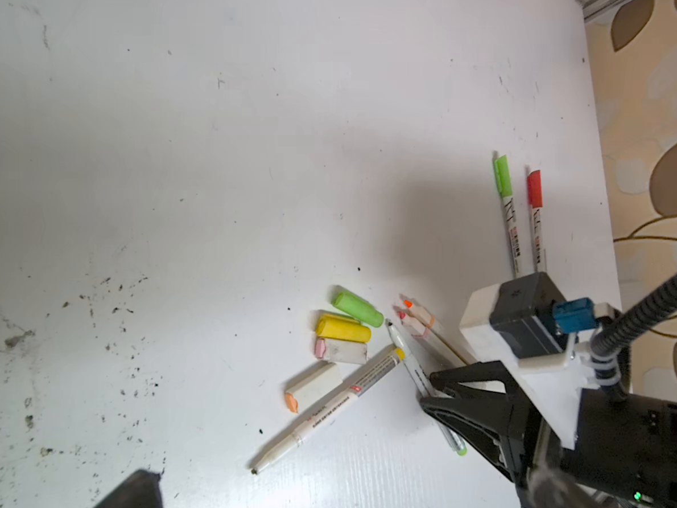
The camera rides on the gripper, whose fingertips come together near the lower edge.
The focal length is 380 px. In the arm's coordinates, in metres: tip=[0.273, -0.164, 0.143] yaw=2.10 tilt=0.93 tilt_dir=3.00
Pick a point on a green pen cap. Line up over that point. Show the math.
Green pen cap: pixel (349, 303)
Where the gripper would land: (179, 428)
Error right in the picture ≈ 0.100 m
Error up in the picture ≈ 0.066 m
Picture right, in the arm's axes = (cos(yaw), sin(yaw)) = (cos(2.10), sin(2.10)) = (-0.505, 0.863)
Picture up, in the arm's axes = (-sin(yaw), cos(yaw)) = (-0.863, -0.505)
Move = error right × picture right + error up × picture up = 0.100 × (-0.505, 0.863) + 0.066 × (-0.863, -0.505) = (-0.107, 0.053) m
Goal = tip + move = (0.273, -0.164) + (-0.107, 0.053) = (0.166, -0.111) m
Length of the move = √((-0.107)² + 0.053²) = 0.119 m
Lined up already (within 0.02 m)? 0.119 ≥ 0.02, so no
